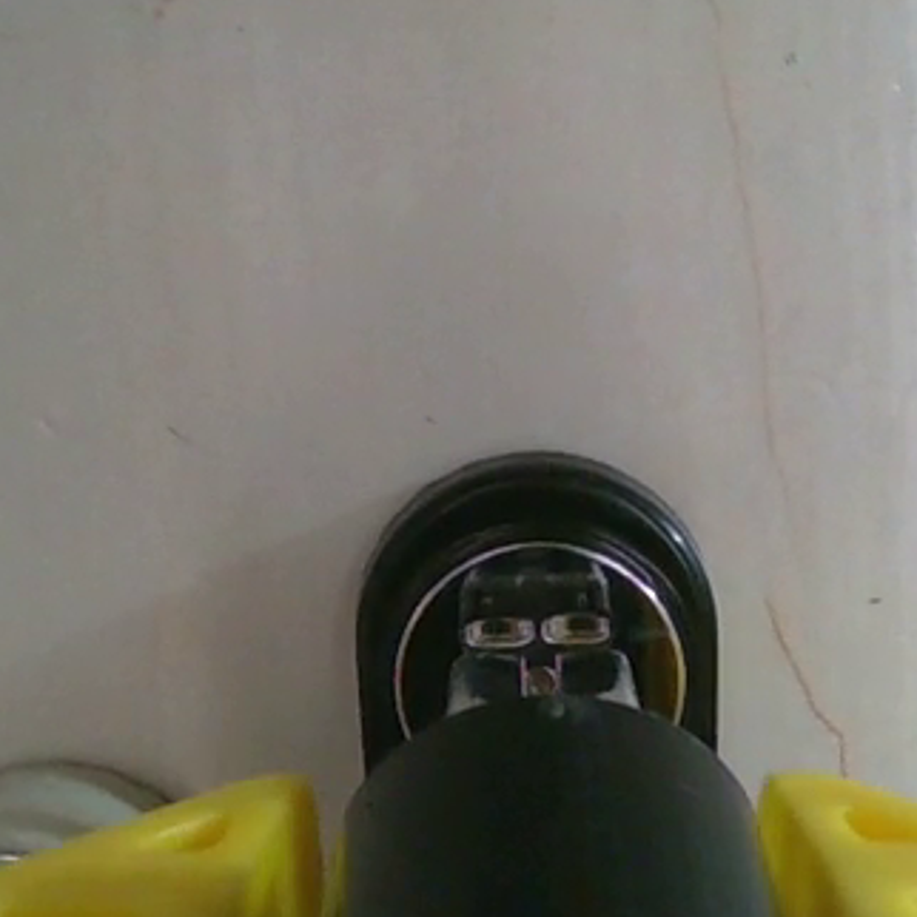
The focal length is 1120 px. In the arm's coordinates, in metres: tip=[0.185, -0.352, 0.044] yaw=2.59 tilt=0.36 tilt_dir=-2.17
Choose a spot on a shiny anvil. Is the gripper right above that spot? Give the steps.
Shiny anvil: pixel (531, 616)
Where the gripper would land: (533, 715)
Error right in the image ≈ 0.000 m
Error up in the image ≈ 0.015 m
Image right, in the arm's axes = (cos(yaw), sin(yaw)) = (cos(2.59), sin(2.59)) = (-0.852, 0.524)
Image up, in the arm's axes = (-sin(yaw), cos(yaw)) = (-0.524, -0.852)
Move = error right × image right + error up × image up = 0.000 × (-0.852, 0.524) + 0.015 × (-0.524, -0.852) = (-0.008, -0.013) m
New position = tip + move = (0.185, -0.352) + (-0.008, -0.013) = (0.177, -0.365) m
Length of the move = √((-0.008)² + (-0.013)²) = 0.015 m
Lined up (within 0.02 m)? 0.015 < 0.02, so yes
